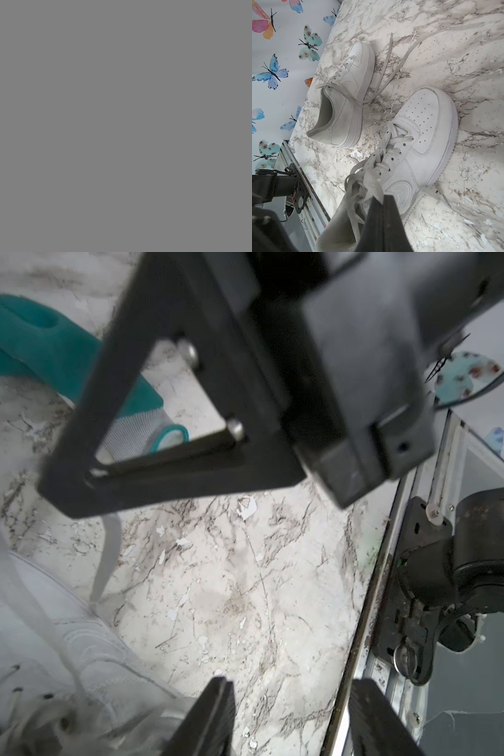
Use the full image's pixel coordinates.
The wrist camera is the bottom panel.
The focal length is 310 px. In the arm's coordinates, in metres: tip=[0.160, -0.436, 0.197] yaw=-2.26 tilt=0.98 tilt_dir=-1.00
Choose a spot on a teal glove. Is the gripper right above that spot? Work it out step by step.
Teal glove: at (37, 340)
Going straight down, the gripper lands at: (195, 681)
Gap right in the picture ≈ -0.154 m
Gap up in the picture ≈ 0.218 m
Picture right, in the arm's axes = (cos(yaw), sin(yaw)) = (cos(-2.26), sin(-2.26)) = (-0.636, -0.772)
Picture up, in the arm's axes = (-sin(yaw), cos(yaw)) = (0.772, -0.636)
Move = gap right * picture right + gap up * picture up = -0.154 * (-0.636, -0.772) + 0.218 * (0.772, -0.636) = (0.266, -0.020) m
New position = tip + move = (0.160, -0.436) + (0.266, -0.020) = (0.426, -0.456) m
Length of the move = sqrt(0.266^2 + (-0.020)^2) = 0.267 m
Lined up (within 0.02 m)? 0.267 >= 0.02, so no
